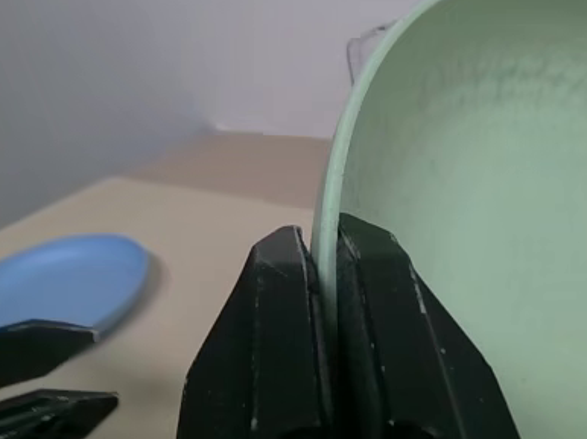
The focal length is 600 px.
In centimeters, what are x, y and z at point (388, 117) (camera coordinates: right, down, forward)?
(1.9, -2.0, 12.1)

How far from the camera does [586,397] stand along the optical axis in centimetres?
13.2

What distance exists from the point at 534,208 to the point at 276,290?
0.098m

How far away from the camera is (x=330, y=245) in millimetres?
82

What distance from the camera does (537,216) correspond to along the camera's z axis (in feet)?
0.483

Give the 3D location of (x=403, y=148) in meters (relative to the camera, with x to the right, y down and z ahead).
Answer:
(0.022, -0.015, 0.124)

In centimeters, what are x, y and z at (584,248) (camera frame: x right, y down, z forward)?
(7.1, 0.7, 15.2)

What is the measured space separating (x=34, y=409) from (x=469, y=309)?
0.554 feet

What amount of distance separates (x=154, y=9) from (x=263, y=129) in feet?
0.796

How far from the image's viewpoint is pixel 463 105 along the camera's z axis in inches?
5.43

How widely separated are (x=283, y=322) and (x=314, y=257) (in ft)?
0.058

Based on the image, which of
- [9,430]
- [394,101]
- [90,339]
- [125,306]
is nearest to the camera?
[394,101]

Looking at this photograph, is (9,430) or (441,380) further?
(9,430)

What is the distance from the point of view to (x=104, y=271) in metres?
0.563

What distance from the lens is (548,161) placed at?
154mm

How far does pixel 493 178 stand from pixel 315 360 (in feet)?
0.306

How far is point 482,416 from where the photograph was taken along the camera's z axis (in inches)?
2.45

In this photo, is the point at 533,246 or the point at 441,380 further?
the point at 533,246

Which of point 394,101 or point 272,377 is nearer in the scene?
point 272,377

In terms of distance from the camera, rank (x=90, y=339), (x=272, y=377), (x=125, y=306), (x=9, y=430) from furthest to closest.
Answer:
(x=125, y=306) > (x=90, y=339) > (x=9, y=430) > (x=272, y=377)

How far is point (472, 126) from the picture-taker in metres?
0.140

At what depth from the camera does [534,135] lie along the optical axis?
153mm
